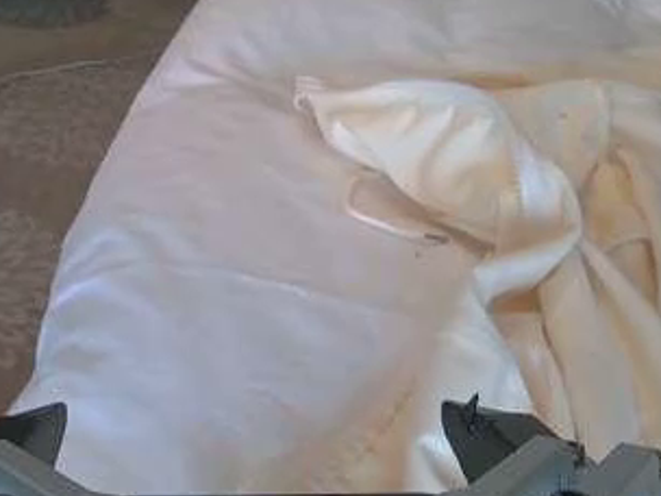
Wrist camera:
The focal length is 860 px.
How far away from the viewer does the cream garment at (555,216) sit? Estimated at 423mm.
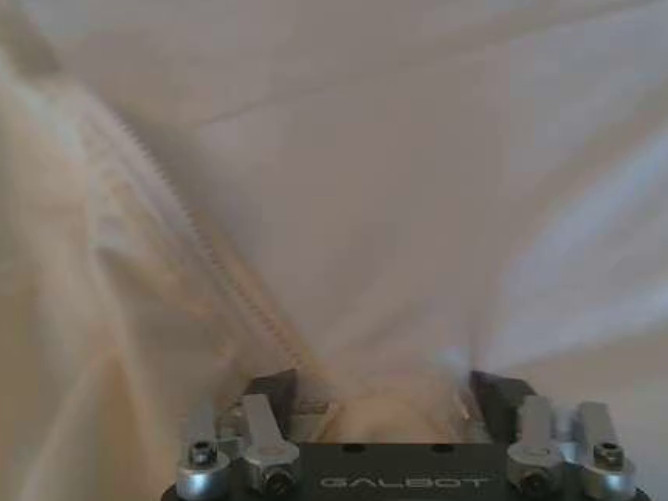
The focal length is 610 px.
How far away from the viewer does the cream fabric at (22,264) sit? Estimated at 270mm.
